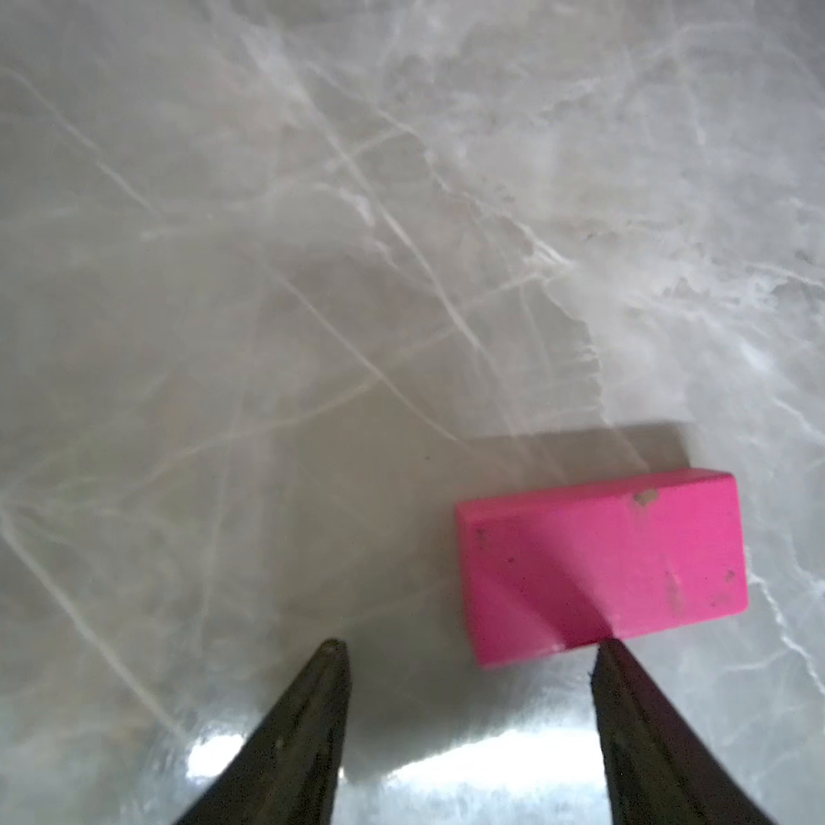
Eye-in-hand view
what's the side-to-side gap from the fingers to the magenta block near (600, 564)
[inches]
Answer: 1.0 to the right
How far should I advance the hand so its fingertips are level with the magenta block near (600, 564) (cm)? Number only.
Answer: 0.7
